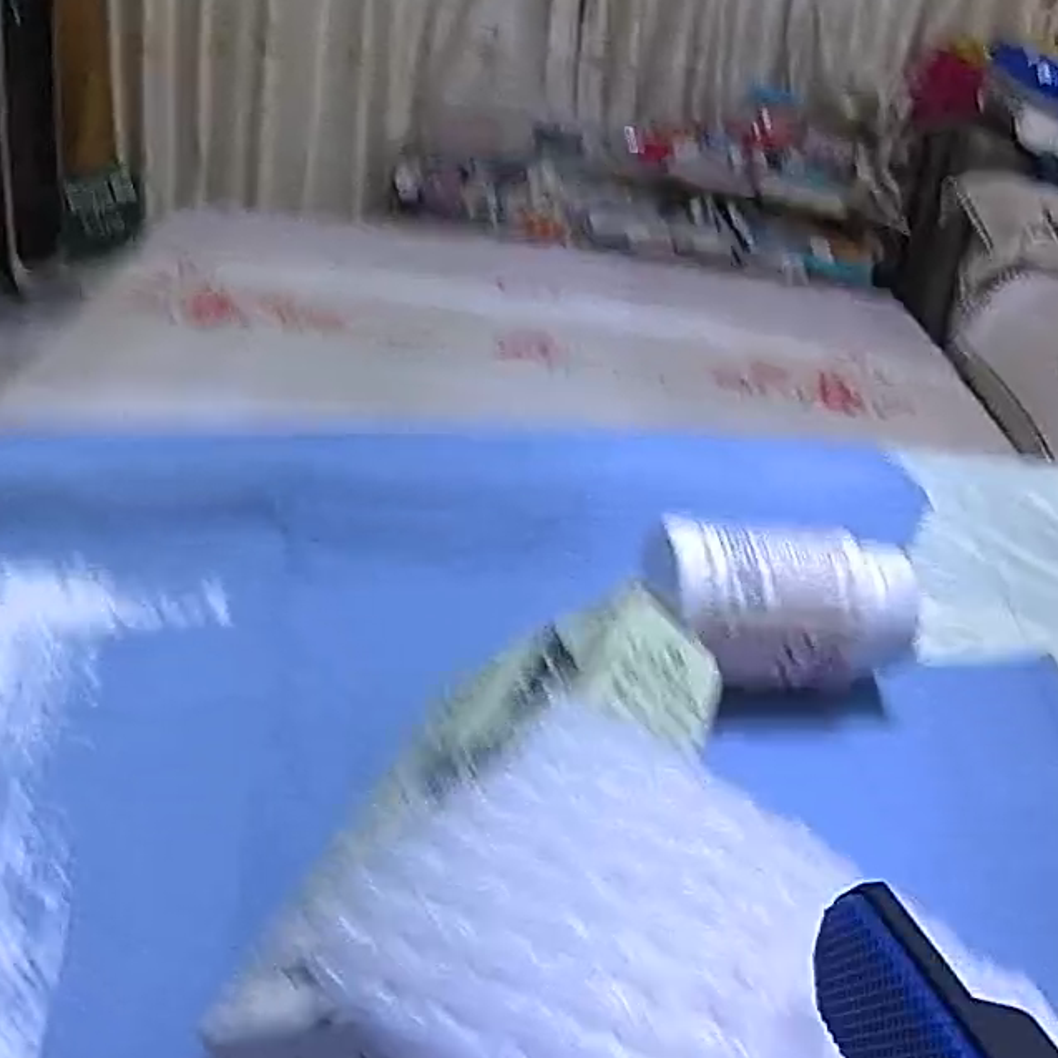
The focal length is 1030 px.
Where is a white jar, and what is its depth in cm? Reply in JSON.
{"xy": [791, 577], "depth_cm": 28.6}
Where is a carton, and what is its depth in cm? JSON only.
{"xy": [640, 658], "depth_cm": 21.8}
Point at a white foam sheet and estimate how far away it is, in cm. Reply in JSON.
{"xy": [663, 992], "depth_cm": 12.5}
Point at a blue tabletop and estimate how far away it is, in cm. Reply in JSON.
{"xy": [200, 724], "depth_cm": 28.6}
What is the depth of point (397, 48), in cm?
239.5
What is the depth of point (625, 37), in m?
2.39
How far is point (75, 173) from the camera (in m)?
2.35
